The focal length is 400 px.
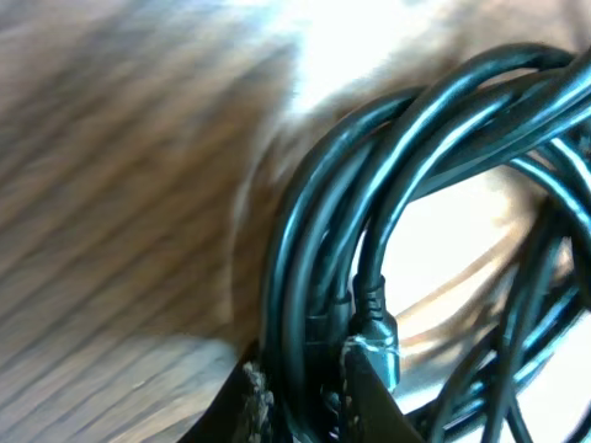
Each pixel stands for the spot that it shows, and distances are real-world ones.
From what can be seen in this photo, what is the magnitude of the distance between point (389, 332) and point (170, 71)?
0.238ft

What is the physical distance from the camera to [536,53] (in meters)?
0.088

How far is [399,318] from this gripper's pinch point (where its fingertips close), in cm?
3.5

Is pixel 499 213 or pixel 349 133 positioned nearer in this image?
pixel 349 133

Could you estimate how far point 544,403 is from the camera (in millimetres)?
148

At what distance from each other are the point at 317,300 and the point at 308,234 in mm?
15

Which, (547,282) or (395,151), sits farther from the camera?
(547,282)

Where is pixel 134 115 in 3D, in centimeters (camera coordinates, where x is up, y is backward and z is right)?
(2.1, -8.1, -3.2)

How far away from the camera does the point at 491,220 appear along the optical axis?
111 mm

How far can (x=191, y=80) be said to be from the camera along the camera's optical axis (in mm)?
81

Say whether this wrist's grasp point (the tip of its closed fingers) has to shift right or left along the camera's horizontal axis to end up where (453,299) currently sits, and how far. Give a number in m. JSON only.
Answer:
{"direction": "right", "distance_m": 0.044}

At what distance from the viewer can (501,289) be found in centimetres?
12.2

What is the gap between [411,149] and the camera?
8.4 centimetres

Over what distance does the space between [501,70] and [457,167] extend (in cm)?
2.3

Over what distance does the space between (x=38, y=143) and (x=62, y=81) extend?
13 mm

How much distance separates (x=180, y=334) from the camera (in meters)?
0.101

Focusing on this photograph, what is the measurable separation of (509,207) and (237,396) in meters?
0.090

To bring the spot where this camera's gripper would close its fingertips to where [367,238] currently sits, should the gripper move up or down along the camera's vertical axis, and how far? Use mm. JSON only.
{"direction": "up", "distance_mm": 30}

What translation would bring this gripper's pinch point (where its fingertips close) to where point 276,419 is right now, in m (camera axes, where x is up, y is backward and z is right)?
(-0.012, 0.002, -0.008)

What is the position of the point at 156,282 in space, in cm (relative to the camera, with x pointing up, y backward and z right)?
(-1.4, -9.5, -3.2)

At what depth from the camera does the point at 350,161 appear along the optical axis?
8.5 cm

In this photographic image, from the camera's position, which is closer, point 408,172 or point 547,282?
point 408,172

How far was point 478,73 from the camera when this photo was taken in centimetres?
8.2

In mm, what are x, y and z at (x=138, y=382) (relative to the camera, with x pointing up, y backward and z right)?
(-41, -103, -40)

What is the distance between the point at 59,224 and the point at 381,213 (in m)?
0.068
